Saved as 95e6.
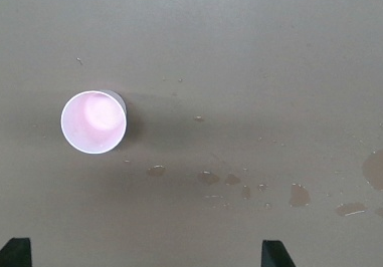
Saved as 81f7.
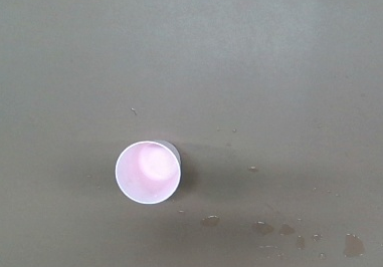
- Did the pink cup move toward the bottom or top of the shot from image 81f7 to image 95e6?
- Top.
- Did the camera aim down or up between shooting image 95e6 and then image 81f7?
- Up.
